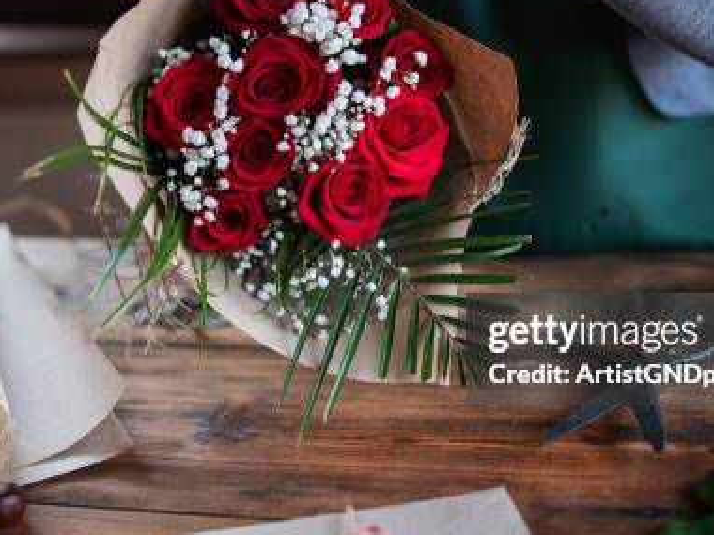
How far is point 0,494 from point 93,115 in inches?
11.6

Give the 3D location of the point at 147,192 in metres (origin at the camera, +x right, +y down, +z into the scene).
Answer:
(-0.17, -0.06, 0.87)

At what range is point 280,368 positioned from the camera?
3.36ft

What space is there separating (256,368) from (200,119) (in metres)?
0.29

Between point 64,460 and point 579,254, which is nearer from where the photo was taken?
point 64,460

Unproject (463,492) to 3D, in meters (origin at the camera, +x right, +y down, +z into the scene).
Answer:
(0.08, 0.16, 0.80)

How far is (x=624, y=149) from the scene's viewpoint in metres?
1.31

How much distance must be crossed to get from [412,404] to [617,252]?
0.48 meters

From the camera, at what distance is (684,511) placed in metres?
0.75

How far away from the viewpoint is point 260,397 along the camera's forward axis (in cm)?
97

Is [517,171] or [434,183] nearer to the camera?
[434,183]

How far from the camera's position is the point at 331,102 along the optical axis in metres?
0.85

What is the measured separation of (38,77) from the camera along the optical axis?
2494 mm

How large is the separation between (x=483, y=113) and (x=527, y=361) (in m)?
0.21

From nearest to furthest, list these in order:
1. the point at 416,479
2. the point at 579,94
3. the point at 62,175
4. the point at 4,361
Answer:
the point at 416,479 < the point at 4,361 < the point at 579,94 < the point at 62,175

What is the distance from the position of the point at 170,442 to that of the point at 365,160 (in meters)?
0.29

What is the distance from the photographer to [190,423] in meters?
0.94

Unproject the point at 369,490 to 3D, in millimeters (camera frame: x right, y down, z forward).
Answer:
(9, 166, 809)

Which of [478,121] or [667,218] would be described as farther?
[667,218]

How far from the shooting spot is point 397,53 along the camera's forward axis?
0.86m

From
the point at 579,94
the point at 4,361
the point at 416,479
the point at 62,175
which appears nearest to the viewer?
the point at 416,479

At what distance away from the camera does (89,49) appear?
2.44 meters

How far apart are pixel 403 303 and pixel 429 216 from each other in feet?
0.26
